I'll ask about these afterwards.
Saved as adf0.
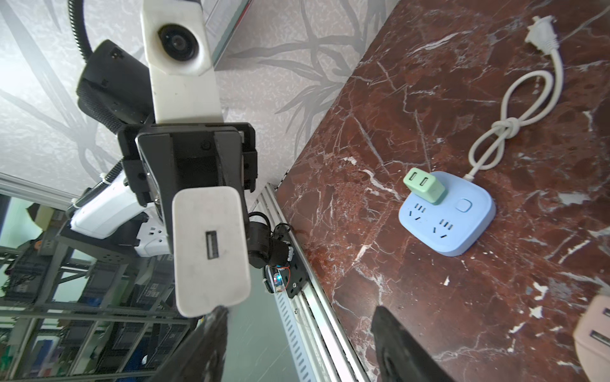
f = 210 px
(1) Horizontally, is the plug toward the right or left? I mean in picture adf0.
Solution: left
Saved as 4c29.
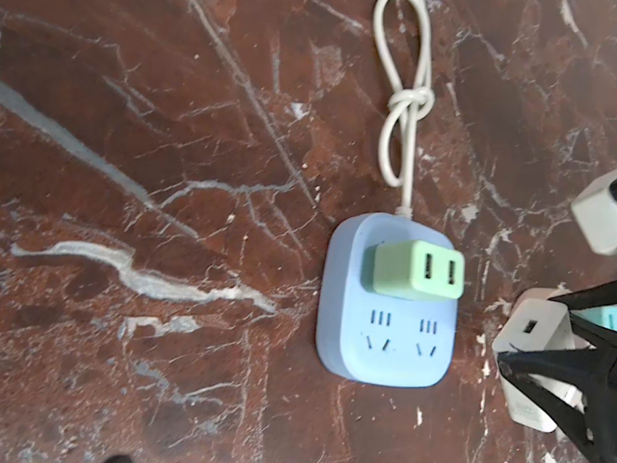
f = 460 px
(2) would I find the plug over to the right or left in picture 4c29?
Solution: right
